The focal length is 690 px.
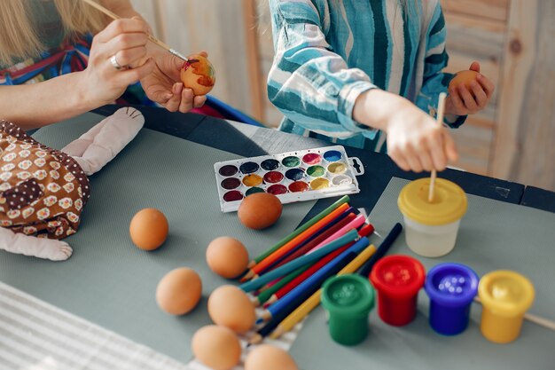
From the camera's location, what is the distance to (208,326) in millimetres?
805

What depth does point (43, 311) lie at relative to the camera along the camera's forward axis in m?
0.87

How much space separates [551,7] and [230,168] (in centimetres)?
95

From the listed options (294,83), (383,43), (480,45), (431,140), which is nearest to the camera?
(431,140)

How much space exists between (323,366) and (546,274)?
0.31 m

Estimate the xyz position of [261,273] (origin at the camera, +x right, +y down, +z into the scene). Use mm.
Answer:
(-21, 113, 877)

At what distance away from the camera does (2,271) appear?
36.7 inches

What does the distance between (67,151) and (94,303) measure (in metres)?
0.32

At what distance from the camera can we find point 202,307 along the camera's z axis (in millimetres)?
849

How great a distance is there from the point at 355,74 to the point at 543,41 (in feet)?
3.01

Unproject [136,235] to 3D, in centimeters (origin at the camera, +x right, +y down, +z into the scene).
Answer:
(-19, 7, 93)

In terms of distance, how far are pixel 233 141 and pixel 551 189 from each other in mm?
1099

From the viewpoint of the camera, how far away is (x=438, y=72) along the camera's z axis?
1263mm

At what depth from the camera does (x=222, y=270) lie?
34.1 inches

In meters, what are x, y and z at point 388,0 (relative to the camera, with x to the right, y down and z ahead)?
(0.18, -0.30, 1.12)

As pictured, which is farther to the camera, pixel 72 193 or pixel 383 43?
pixel 383 43

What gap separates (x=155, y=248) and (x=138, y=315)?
0.37ft

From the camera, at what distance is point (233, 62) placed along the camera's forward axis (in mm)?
2162

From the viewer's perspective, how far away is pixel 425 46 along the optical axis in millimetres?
1232

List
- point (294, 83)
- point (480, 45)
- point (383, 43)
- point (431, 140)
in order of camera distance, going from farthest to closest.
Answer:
1. point (480, 45)
2. point (383, 43)
3. point (294, 83)
4. point (431, 140)

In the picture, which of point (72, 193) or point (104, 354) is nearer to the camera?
point (104, 354)

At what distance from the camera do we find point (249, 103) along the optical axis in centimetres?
224

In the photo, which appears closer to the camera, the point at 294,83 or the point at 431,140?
the point at 431,140
